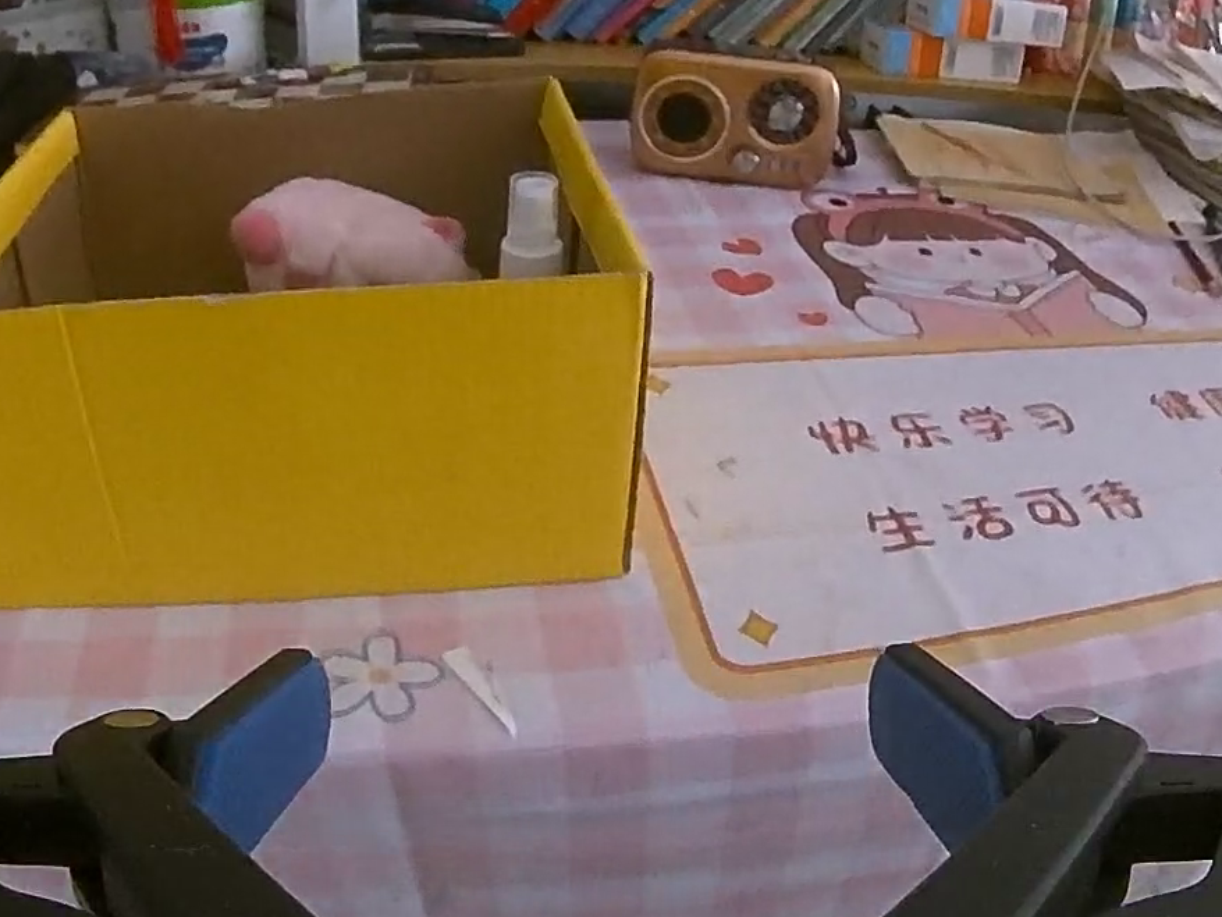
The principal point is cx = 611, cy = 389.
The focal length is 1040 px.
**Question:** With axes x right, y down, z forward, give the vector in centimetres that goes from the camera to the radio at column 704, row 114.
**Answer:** (6.6, -19.6, 66.1)

